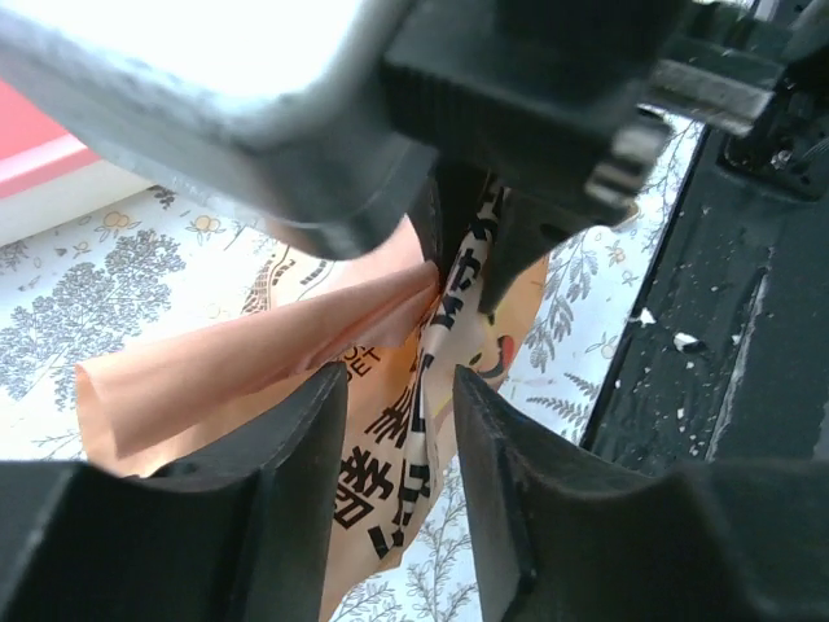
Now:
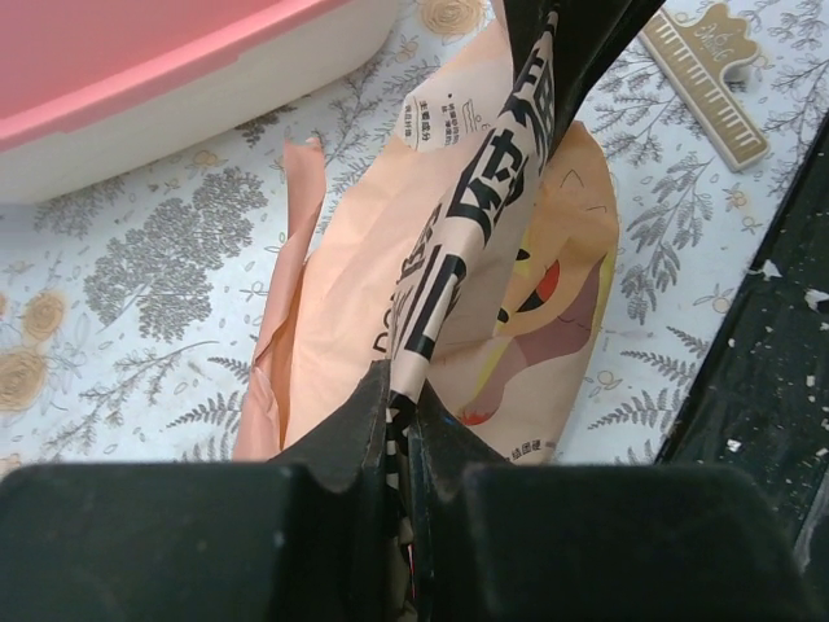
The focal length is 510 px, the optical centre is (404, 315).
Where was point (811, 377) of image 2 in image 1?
[681, 410]
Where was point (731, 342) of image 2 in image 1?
[617, 384]
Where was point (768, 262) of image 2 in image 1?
[644, 310]
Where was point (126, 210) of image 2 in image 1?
[31, 276]
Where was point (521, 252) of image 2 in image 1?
hidden
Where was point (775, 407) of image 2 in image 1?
[654, 439]
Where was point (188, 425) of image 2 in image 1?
hidden
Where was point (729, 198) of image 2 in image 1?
[611, 255]
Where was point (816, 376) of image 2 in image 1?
[685, 408]
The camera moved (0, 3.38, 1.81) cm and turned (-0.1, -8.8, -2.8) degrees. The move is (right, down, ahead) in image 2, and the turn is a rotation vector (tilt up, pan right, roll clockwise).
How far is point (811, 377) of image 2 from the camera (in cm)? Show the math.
Same point in image 1: (681, 410)
Lens distortion: small
Corrected for the turn = (681, 410) rotated by (0.1, 8.8, 2.8) degrees = (787, 436)
Parallax in y = 436 - 377 = 59 px
Pixels from centre = 436 - 315 = 121 px
Depth = (focal length * move down - pixels from centre * move ahead) / parallax = (510 * 3.38 - 121 * 1.81) / 59 = (1723.8 - 219.01) / 59 = 1504.79 / 59 = 25.5 cm
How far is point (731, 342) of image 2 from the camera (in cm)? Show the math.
Same point in image 1: (617, 384)
Lens distortion: small
Corrected for the turn = (617, 384) rotated by (0.1, 8.8, 2.8) degrees = (712, 402)
Parallax in y = 402 - 342 = 60 px
Pixels from centre = 402 - 315 = 87 px
Depth = (focal length * move down - pixels from centre * move ahead) / parallax = (510 * 3.38 - 87 * 1.81) / 60 = (1723.8 - 157.47) / 60 = 1566.33 / 60 = 26.1 cm
